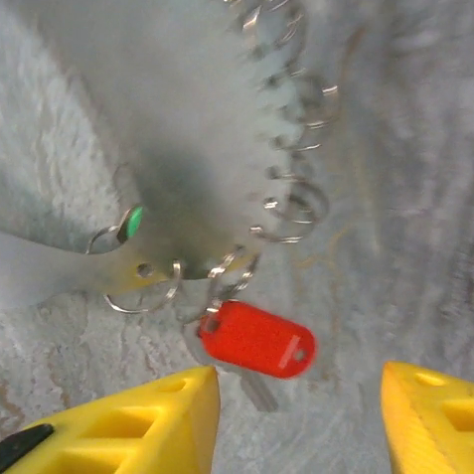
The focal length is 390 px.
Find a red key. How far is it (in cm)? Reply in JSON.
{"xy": [251, 339], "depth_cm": 14.1}
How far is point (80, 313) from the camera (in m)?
0.12
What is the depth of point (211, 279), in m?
0.14
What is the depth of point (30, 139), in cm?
10.8
